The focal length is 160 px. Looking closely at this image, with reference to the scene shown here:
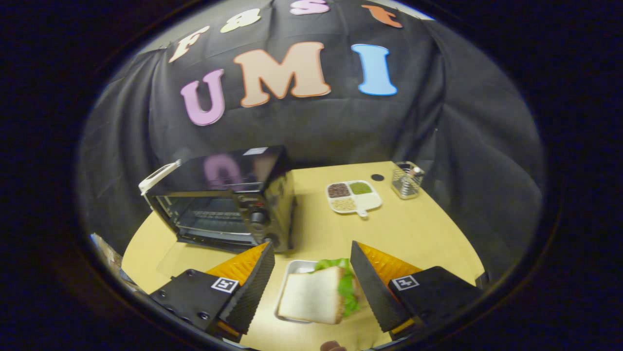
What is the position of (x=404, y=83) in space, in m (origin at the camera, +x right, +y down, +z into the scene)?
(0.388, -0.494, 0.481)

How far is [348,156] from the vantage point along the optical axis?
0.703 m

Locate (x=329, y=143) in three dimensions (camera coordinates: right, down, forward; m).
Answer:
(0.061, -0.192, 0.669)

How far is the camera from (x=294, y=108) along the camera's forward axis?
58.3cm

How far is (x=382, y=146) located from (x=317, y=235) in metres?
0.548

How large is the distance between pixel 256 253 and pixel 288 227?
0.682 ft

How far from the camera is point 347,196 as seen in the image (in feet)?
1.518

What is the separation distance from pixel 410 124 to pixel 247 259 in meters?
0.796

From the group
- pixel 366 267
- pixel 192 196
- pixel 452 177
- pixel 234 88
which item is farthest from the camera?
pixel 452 177

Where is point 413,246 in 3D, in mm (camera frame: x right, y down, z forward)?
(223, 167, 284)

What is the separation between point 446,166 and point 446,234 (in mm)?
538

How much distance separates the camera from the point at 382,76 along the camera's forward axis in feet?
1.557

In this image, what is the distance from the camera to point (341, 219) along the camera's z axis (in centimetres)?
39.4

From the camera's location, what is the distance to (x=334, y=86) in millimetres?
520

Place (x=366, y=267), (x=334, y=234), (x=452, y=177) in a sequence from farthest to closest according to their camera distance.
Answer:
(x=452, y=177) > (x=334, y=234) > (x=366, y=267)

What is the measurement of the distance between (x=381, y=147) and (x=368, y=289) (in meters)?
0.700

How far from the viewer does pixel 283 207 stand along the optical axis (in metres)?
0.301

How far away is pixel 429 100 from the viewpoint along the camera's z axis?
522mm

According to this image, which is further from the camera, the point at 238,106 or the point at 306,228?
the point at 238,106

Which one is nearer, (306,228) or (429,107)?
(306,228)

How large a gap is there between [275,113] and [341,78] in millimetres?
320

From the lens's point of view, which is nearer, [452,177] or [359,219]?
[359,219]

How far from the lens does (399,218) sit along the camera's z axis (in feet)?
1.205
